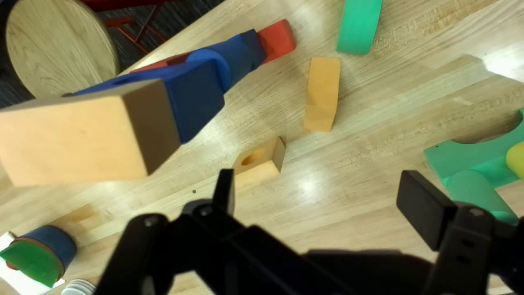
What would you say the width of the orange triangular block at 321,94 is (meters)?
Around 0.038 m across.
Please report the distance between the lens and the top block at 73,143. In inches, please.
5.0 in or so.
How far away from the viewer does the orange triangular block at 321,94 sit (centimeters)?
Around 36.9 cm.
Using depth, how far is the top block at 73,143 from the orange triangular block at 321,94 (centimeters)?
About 29.3 cm.
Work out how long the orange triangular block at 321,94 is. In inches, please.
3.8 in end to end.
